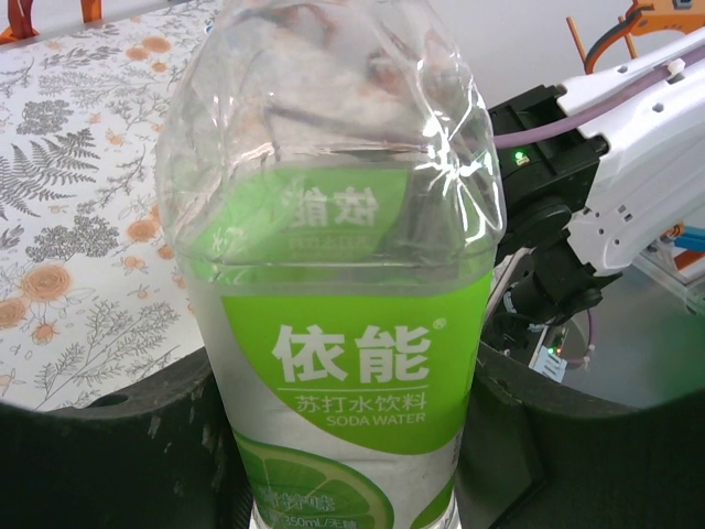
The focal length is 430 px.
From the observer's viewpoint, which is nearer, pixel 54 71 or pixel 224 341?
pixel 224 341

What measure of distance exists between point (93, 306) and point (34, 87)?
332 millimetres

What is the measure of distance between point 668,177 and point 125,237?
1.757 ft

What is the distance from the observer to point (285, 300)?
0.213 feet

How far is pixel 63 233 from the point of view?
1.495 ft

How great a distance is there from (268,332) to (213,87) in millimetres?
43

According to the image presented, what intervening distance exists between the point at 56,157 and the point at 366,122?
567mm

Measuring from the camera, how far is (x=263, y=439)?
0.269ft

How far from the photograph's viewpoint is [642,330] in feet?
2.151

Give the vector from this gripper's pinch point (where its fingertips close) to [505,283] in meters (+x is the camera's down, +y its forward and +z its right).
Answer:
(0.007, 0.446, 0.216)

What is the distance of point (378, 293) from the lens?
64mm

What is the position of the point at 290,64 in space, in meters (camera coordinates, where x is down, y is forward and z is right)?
(-0.034, 0.073, -0.010)

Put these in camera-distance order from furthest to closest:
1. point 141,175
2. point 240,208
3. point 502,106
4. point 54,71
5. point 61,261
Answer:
point 54,71 → point 141,175 → point 61,261 → point 502,106 → point 240,208

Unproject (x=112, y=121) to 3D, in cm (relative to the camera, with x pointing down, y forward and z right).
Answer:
(-18.7, 55.7, -30.6)

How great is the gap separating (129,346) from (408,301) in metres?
0.420

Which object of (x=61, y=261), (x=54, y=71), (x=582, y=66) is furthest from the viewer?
(x=582, y=66)

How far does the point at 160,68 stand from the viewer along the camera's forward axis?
2.090 ft

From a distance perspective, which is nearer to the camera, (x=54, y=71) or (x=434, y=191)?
(x=434, y=191)

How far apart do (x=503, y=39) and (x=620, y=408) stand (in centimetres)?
76.9

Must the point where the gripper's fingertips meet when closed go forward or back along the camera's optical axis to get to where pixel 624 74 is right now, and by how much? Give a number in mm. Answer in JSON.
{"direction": "forward", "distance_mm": 105}

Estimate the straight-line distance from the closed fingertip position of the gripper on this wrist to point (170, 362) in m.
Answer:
0.330

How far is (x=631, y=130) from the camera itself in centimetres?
24.1

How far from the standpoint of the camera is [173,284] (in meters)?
0.462

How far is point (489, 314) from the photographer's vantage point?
0.570 metres

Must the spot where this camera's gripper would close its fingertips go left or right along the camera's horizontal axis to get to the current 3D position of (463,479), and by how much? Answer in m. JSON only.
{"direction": "right", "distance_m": 0.026}

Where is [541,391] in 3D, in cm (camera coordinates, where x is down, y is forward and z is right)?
(2.3, 7.8, 3.5)

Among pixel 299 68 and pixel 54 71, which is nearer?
pixel 299 68
